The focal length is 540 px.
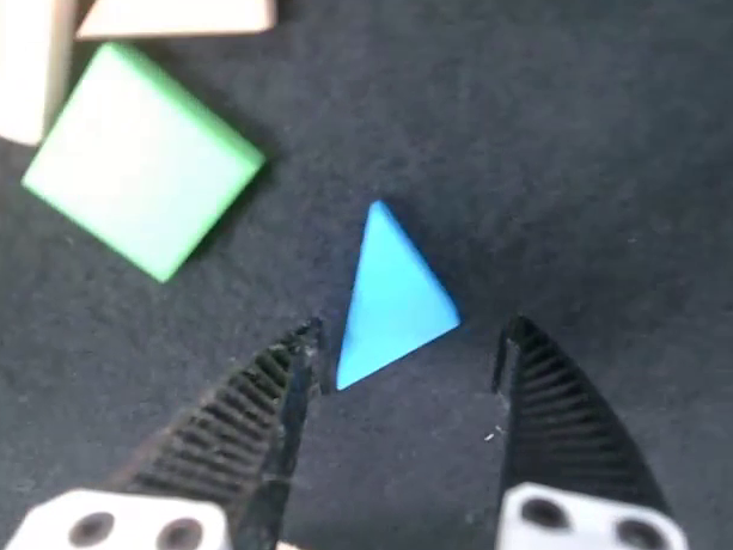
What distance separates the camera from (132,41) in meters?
0.113

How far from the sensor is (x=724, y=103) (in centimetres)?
12.2

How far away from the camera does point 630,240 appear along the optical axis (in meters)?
0.136

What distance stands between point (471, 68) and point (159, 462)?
0.319ft

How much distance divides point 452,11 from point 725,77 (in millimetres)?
63

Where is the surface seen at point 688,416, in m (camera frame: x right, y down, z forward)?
(0.095, 0.042, 0.162)

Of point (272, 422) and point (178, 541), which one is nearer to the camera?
point (178, 541)

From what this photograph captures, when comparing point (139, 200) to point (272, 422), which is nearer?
point (272, 422)

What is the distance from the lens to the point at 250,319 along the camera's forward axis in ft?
0.482

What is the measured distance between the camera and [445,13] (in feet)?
0.371

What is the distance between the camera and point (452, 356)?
0.152 meters

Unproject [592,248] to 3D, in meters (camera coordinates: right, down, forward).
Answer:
(0.056, -0.007, 0.136)

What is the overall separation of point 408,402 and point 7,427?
0.403 ft

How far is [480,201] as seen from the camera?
5.13 inches

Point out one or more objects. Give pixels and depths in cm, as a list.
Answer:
- tan triangle [177,8]: 10.2 cm
- green square [141,165]: 11.6 cm
- wooden tray [24,67]: 11.0 cm
- black cloth [610,129]: 12.3 cm
- blue triangle [395,298]: 13.8 cm

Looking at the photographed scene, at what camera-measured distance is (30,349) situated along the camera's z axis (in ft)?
0.501

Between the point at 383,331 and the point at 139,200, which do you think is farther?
the point at 383,331

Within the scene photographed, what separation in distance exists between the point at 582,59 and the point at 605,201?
0.034m
